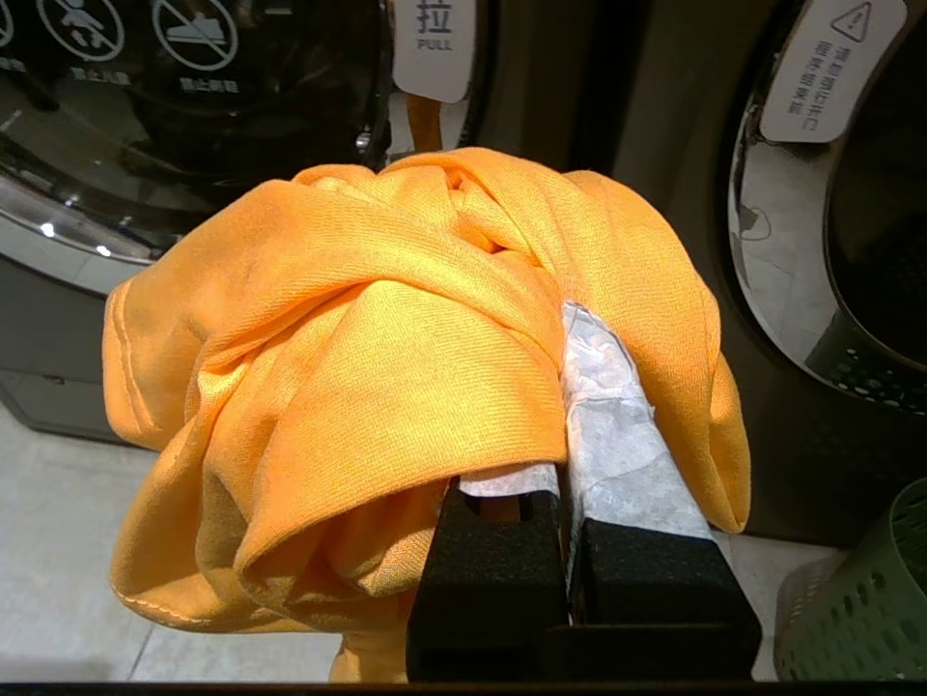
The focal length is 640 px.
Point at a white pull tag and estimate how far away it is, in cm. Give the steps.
Position in the image: (444, 44)
Endpoints: (394, 51), (474, 51)
Size in the image = 474 - 394 = 80 px
Real size: about 5.1 cm
Depth = focal length * real size / size in the image = 640 * 5.1 / 80 = 40.8 cm
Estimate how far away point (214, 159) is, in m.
0.49
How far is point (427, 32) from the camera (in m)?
0.40
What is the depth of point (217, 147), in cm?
48.0
